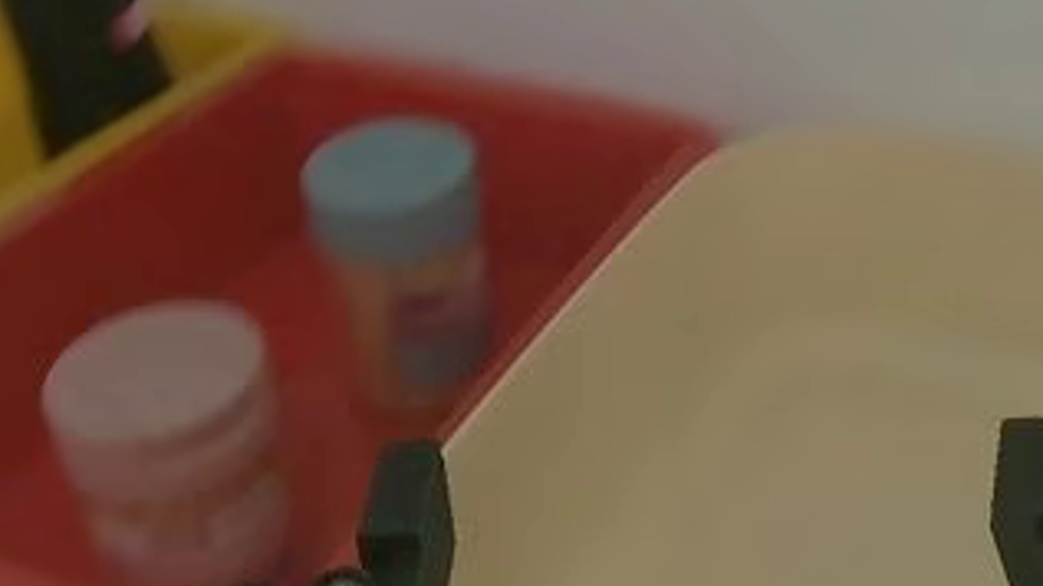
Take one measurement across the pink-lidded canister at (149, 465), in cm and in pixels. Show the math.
Actual span ≈ 4.6 cm
Edges: (76, 492), (274, 421)
Span in the image = √((274 - 76)² + (492 - 421)²) = 210 px
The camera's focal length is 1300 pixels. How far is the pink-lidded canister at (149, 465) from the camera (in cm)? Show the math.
Distance from the camera = focal length · actual span / span in the image = 1300 · 4.6 / 210 = 28.5 cm
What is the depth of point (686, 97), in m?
0.443
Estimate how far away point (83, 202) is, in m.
0.394
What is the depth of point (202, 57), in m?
0.495
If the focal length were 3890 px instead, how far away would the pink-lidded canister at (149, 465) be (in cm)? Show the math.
Distance from the camera = focal length · actual span / span in the image = 3890 · 4.6 / 210 = 85.2 cm
